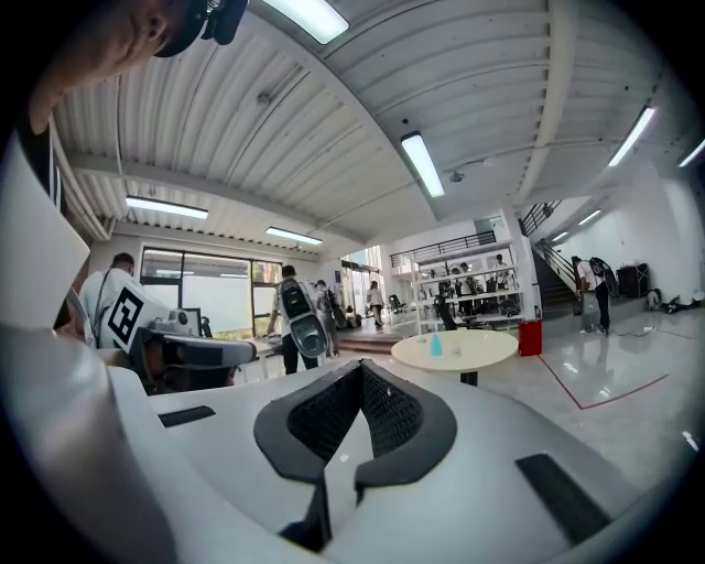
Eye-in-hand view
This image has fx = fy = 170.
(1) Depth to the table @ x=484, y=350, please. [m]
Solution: Roughly 0.919 meters.
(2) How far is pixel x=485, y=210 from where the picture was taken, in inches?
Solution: Maybe 109.6 inches.
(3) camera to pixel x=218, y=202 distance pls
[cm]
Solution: Around 203.2 centimeters.
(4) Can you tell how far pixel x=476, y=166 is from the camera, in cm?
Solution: I'd estimate 188.1 centimeters.
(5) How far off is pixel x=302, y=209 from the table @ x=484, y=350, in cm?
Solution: 316.6 centimeters or so.
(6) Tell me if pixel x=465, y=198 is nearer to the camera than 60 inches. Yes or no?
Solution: no
